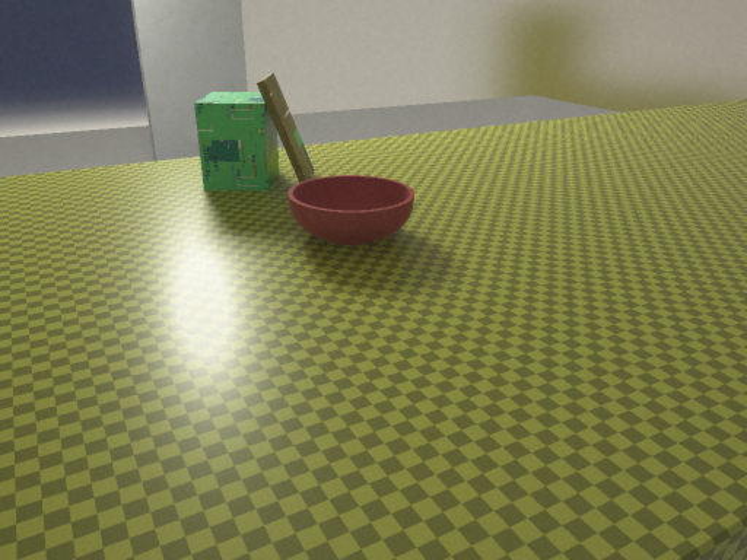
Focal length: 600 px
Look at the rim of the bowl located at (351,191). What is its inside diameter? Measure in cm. 8.9 cm
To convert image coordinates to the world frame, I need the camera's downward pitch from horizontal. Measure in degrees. 25°
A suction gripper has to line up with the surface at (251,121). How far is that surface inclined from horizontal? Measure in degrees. 90°
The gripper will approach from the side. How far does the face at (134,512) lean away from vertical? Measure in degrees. 90°
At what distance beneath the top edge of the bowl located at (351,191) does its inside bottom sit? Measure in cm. 2.8 cm
